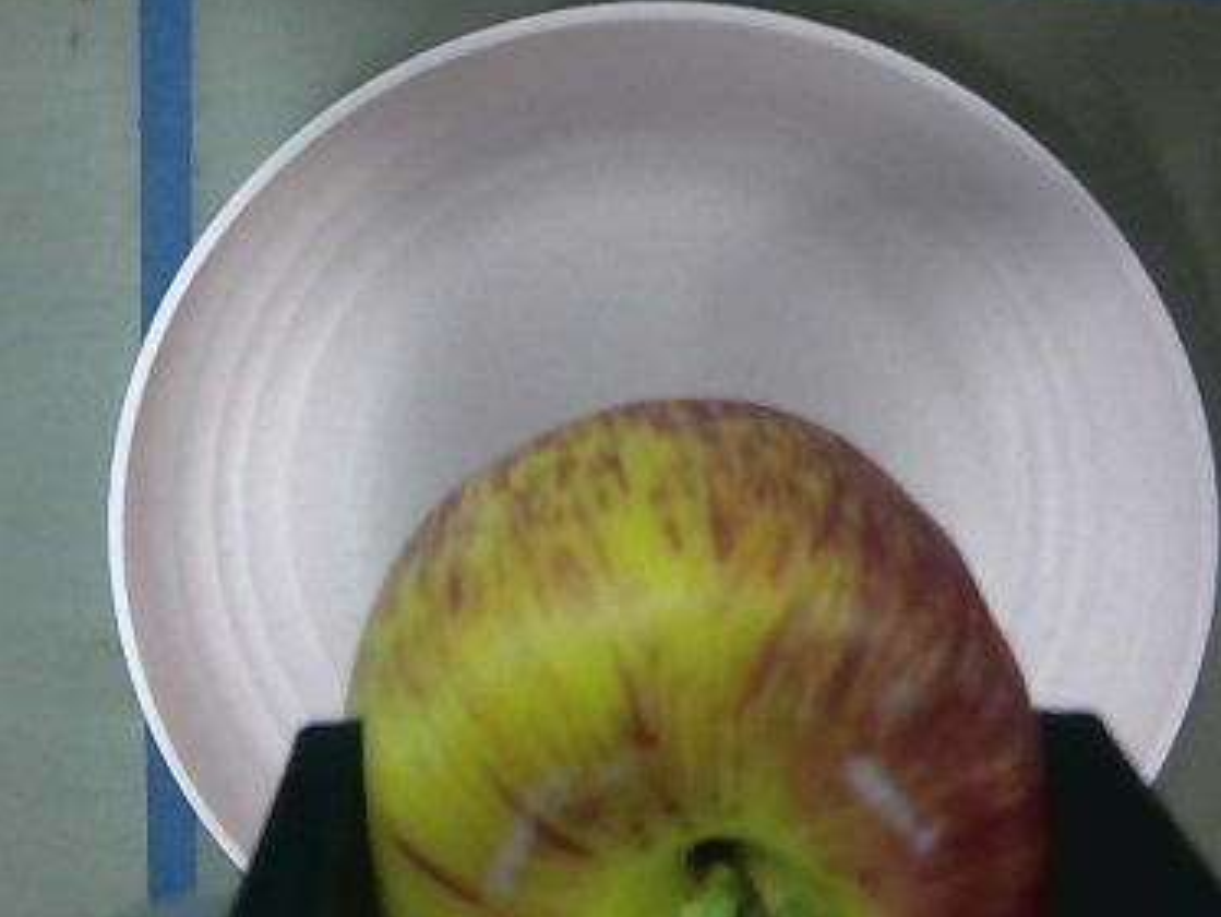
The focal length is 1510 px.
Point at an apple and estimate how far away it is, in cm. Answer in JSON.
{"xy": [685, 692], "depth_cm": 12.5}
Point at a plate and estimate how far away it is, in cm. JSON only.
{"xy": [577, 211], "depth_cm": 28.4}
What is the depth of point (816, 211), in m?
0.28
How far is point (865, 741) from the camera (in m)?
0.13
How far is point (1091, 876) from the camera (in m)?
0.13
